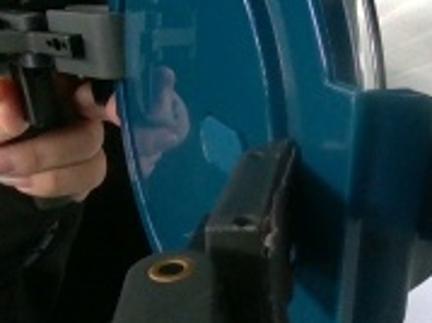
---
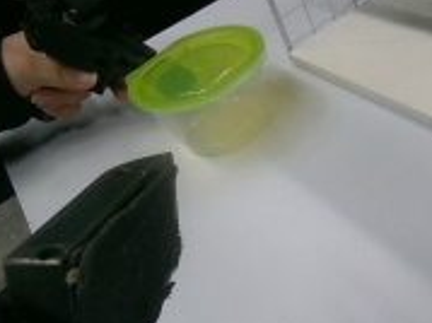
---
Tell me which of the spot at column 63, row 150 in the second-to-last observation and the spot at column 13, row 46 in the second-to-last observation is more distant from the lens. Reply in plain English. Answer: The spot at column 63, row 150 in the second-to-last observation is deeper.
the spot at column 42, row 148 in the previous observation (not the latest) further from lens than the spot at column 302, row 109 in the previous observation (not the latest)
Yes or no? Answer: yes
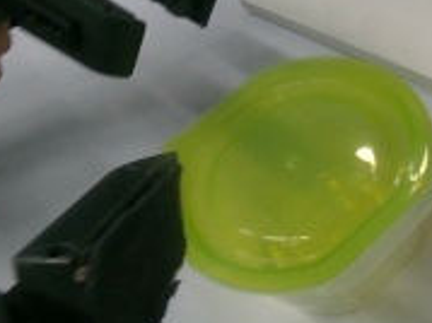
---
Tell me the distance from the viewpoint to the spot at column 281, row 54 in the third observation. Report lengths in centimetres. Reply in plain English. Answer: 34 cm or so.
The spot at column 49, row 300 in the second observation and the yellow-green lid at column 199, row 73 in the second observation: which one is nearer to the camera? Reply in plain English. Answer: I'd say the spot at column 49, row 300 in the second observation.
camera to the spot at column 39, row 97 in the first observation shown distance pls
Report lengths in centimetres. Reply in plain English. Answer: I'd say 26 cm.
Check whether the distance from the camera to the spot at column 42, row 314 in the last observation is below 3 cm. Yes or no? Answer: no
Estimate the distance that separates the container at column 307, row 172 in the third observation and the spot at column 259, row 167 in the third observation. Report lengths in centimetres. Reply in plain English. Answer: Somewhere around 2 cm.
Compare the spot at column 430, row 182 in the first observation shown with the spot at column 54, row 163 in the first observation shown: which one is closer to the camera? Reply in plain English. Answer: The closer one is the spot at column 430, row 182 in the first observation shown.
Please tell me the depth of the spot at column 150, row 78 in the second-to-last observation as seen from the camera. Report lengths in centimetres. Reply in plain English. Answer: 43 cm or so.
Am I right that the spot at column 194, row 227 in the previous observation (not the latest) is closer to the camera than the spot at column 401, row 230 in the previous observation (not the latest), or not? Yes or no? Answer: no
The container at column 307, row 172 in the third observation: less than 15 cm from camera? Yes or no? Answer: no
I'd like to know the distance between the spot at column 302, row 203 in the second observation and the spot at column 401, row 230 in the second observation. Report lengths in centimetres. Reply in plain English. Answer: That's roughly 7 cm.
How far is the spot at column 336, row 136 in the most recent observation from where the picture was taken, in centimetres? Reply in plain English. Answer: 20 cm or so.
